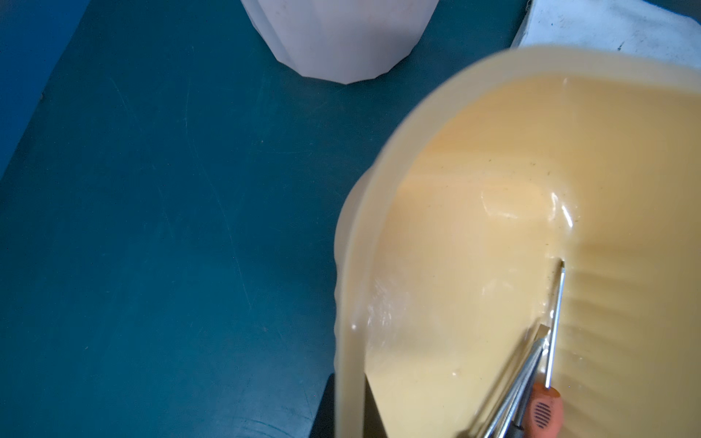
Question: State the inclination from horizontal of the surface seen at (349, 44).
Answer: About 82 deg

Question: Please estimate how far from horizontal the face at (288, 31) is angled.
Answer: About 83 deg

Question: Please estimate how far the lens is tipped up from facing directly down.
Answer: About 10 deg

